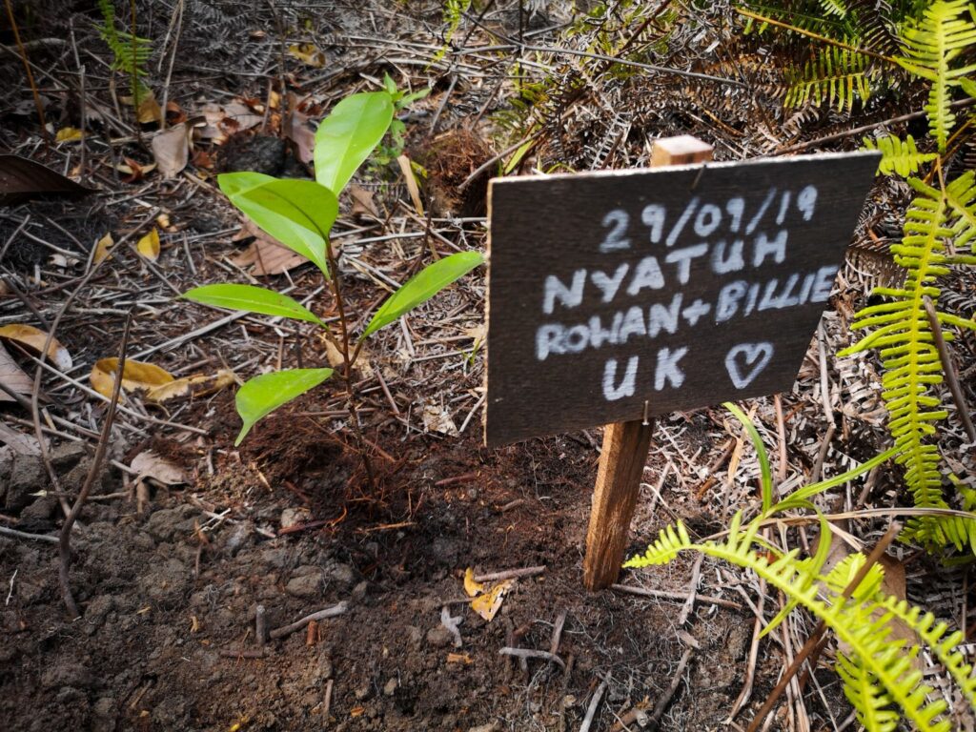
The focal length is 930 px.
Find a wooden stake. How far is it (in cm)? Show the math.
Pixel: (625, 439)
Edges: (599, 587), (684, 134)
Apparent span = √((684 − 599)² + (587 − 134)²) = 461 px
True span ≈ 35.2 cm
Distance from the camera = focal length × true span / apparent span = 930 × 35.2 / 461 = 71.0 cm
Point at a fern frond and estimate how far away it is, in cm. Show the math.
Pixel: (912, 352)
Edges: (912, 178), (919, 538)
Apparent span = √((919 − 912)² + (538 − 178)²) = 360 px
True span ≈ 27.3 cm
Distance from the camera = focal length × true span / apparent span = 930 × 27.3 / 360 = 70.5 cm
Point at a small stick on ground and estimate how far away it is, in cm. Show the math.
Pixel: (90, 477)
Edges: (70, 615), (131, 316)
Apparent span = √((131 − 70)² + (615 − 316)²) = 305 px
True span ≈ 23.2 cm
Distance from the camera = focal length × true span / apparent span = 930 × 23.2 / 305 = 70.7 cm
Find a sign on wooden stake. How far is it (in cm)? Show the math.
Pixel: (657, 299)
Edges: (485, 429), (876, 155)
Apparent span = √((876 − 485)² + (429 − 155)²) = 477 px
True span ≈ 31.1 cm
Distance from the camera = focal length × true span / apparent span = 930 × 31.1 / 477 = 60.6 cm
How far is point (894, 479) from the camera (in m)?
0.79
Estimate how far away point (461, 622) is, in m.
0.74
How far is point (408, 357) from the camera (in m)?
0.96
